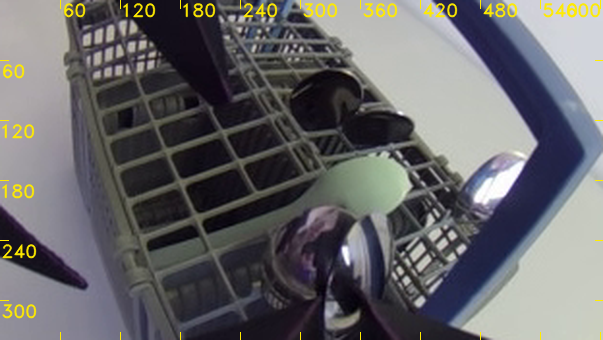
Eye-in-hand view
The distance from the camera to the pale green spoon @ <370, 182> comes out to 0.15 m.
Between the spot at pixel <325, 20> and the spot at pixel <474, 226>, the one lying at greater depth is the spot at pixel <325, 20>.
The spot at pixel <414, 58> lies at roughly 0.57 m from the camera.
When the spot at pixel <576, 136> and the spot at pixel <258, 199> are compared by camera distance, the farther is the spot at pixel <258, 199>.
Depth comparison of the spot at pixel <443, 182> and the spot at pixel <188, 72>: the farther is the spot at pixel <443, 182>.
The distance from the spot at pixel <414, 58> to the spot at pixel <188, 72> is 0.48 m.
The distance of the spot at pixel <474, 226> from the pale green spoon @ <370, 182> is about 0.07 m.
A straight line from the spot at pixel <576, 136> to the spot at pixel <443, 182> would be 0.12 m long.
